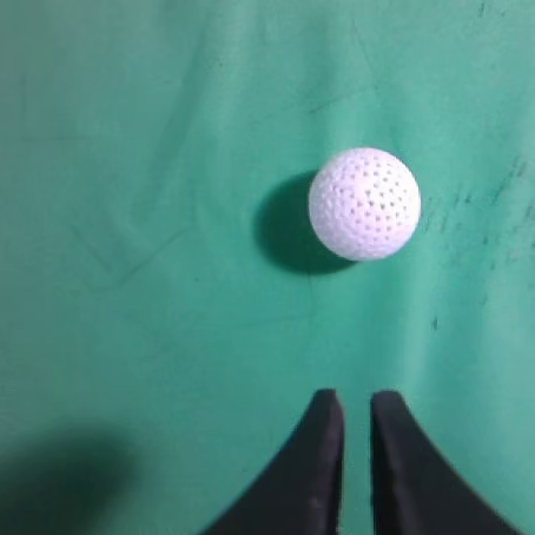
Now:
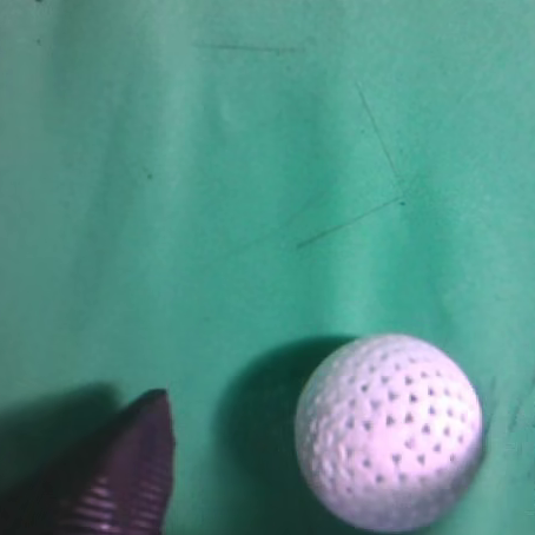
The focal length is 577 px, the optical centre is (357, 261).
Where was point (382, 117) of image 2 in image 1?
[364, 35]
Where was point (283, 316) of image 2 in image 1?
[300, 154]
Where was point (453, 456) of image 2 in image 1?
[400, 199]
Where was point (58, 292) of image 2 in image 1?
[161, 132]
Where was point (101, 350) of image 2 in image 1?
[186, 169]
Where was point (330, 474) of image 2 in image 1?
[330, 207]
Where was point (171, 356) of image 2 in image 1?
[229, 176]
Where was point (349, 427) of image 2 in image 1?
[342, 179]
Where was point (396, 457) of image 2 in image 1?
[368, 193]
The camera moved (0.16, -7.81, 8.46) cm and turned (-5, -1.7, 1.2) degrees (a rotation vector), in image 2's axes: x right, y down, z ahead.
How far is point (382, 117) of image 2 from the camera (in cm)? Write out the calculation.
Match in image 1: (364, 35)
Lens distortion: small
With the camera's turn undone = (364, 35) rotated by (5, 1.7, -1.2) degrees = (376, -26)
Shift in y = -26 - 117 = -143 px
Pixels from centre = -26 - 261 = -287 px
Depth = (focal length * move down - pixels from centre * move ahead) / shift = (577 * (-7.81) - (-287) * 8.46) / (-143) = (-4506.37 - (-2428.02)) / (-143) = -2078.35 / (-143) = 14.5 cm
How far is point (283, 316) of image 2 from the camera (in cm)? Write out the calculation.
Match in image 1: (300, 154)
Lens distortion: small
With the camera's turn undone = (300, 154) rotated by (5, 1.7, -1.2) degrees = (313, 102)
Shift in y = 102 - 316 = -214 px
Pixels from centre = 102 - 261 = -159 px
Depth = (focal length * move down - pixels from centre * move ahead) / shift = (577 * (-7.81) - (-159) * 8.46) / (-214) = (-4506.37 - (-1345.14)) / (-214) = -3161.23 / (-214) = 14.8 cm
